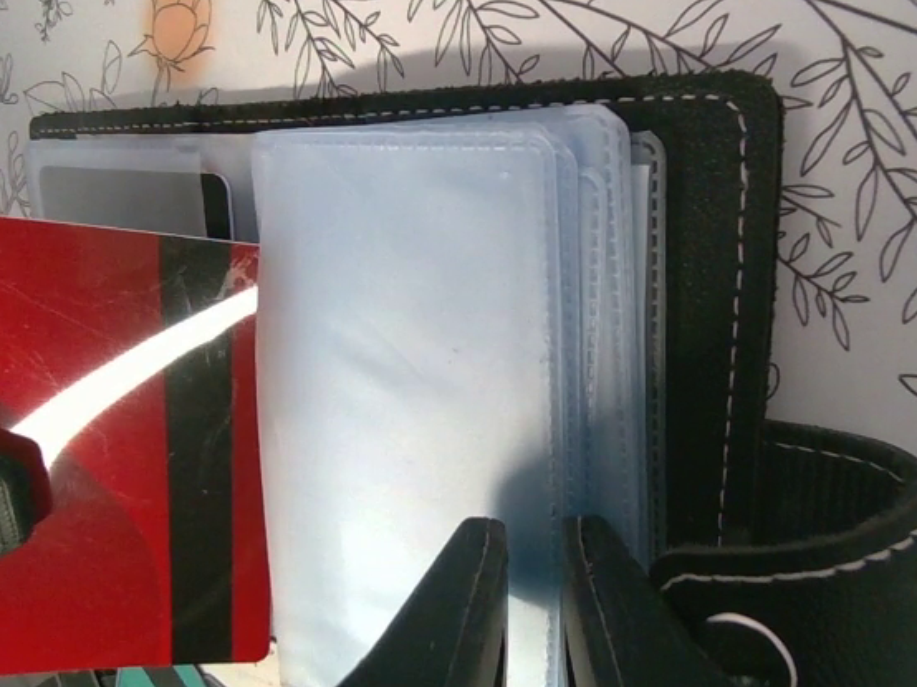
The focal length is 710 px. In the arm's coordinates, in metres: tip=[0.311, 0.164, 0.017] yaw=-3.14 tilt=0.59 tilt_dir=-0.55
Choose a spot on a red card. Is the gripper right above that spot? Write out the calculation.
Red card: at (50, 300)
Where the gripper would land: (543, 555)
Offset right in the image: about -0.075 m
Offset up in the image: about 0.033 m
Image right, in the arm's axes = (cos(yaw), sin(yaw)) = (cos(-3.14), sin(-3.14)) = (-1.000, -0.002)
Image up, in the arm's axes = (-sin(yaw), cos(yaw)) = (0.002, -1.000)
Move = offset right * image right + offset up * image up = -0.075 * (-1.000, -0.002) + 0.033 * (0.002, -1.000) = (0.075, -0.033) m
Target = tip + move = (0.311, 0.164) + (0.075, -0.033) = (0.386, 0.131) m
Distance to move = sqrt(0.075^2 + (-0.033)^2) = 0.082 m
Lined up (within 0.02 m)? 0.082 >= 0.02, so no
